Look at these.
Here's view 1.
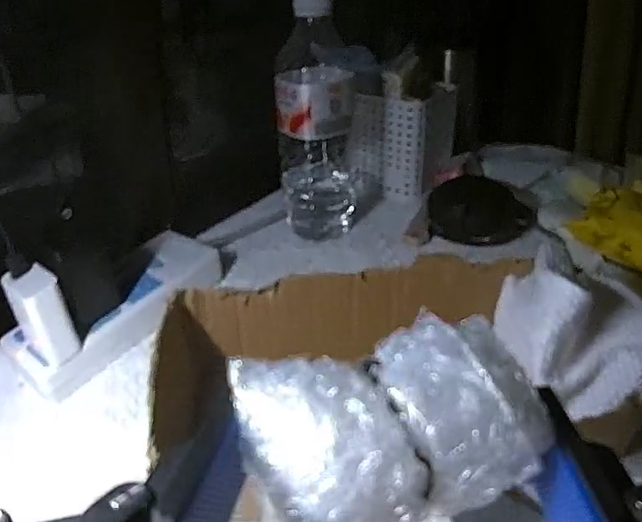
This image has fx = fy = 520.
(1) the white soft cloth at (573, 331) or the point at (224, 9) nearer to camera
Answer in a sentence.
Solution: The white soft cloth at (573, 331) is in front.
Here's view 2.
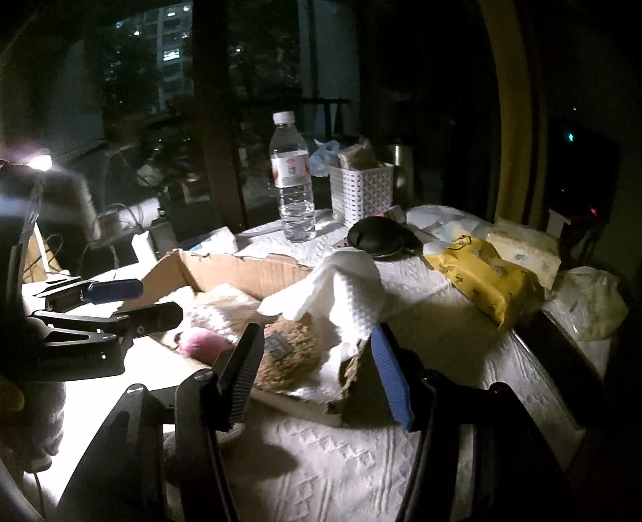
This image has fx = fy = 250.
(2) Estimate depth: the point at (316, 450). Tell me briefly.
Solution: Maybe 6.0 inches.
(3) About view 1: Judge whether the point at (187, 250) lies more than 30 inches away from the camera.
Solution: No
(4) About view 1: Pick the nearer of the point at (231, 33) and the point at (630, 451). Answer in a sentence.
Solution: The closer one is the point at (630, 451).
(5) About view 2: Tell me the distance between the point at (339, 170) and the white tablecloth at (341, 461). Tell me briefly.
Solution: Estimated: 16.8 inches.
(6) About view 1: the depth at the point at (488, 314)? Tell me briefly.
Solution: Looks like 12.8 inches.
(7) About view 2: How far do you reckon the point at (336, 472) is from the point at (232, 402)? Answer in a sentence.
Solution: They're about 5.3 inches apart.
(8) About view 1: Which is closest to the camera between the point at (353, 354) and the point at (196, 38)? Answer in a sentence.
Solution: The point at (353, 354) is closer to the camera.
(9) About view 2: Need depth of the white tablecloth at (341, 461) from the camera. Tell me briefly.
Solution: 5.6 inches, roughly.
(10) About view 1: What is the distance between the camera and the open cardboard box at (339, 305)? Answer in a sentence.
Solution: It's about 12.4 inches away.
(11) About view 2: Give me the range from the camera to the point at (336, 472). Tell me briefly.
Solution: Around 5.3 inches.
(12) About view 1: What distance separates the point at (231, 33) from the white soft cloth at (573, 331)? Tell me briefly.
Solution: Best guess: 17.6 inches.
